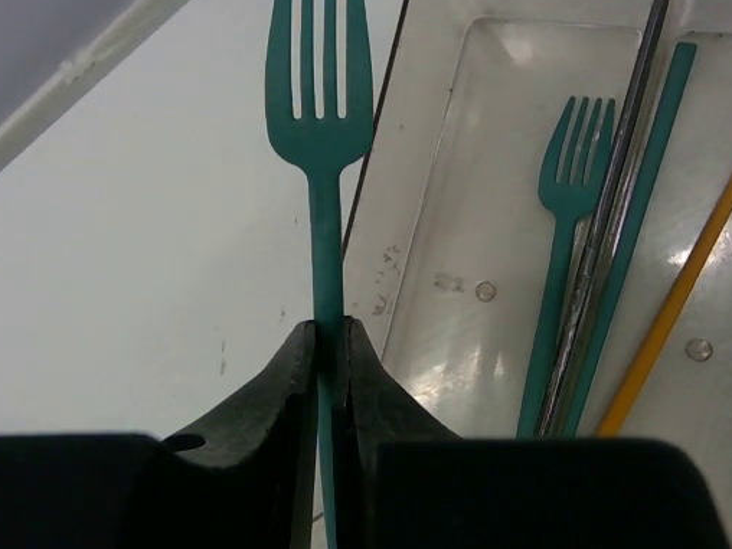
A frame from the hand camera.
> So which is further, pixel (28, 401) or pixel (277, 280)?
pixel (28, 401)
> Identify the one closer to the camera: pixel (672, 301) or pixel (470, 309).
pixel (672, 301)
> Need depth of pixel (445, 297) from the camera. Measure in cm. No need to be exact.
24 centimetres
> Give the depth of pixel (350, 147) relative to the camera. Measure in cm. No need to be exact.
13 centimetres
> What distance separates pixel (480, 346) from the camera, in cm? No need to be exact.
24 centimetres
